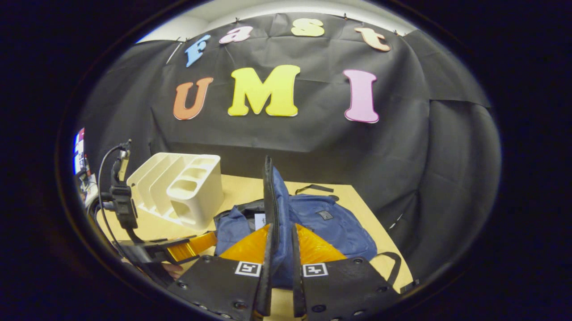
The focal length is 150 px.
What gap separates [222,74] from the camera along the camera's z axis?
0.59 metres

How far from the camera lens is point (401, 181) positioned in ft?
1.95

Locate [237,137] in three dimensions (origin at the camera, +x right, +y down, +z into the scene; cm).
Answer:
(-22.9, -21.4, 70.0)

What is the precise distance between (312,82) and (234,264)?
0.74 meters

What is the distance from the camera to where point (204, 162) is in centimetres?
47.8

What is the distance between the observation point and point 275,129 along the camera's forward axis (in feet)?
2.16

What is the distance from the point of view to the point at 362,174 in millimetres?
678

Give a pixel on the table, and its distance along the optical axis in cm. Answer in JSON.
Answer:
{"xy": [379, 240], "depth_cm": 34.4}

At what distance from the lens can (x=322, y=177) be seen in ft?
2.39

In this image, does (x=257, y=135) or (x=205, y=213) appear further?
(x=257, y=135)

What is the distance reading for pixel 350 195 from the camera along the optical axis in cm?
64.0

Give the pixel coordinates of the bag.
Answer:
(330,223)

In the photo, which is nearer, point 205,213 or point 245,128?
point 205,213

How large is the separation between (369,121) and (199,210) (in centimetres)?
73.7

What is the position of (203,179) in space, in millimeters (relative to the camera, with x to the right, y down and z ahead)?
(-213, 15, 354)

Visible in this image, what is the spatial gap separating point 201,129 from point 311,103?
24.18 inches

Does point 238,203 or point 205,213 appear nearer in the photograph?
point 205,213

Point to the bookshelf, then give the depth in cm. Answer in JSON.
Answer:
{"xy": [178, 191], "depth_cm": 33.4}

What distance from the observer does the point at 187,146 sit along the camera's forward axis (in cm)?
76.1

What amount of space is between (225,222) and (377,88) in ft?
2.78
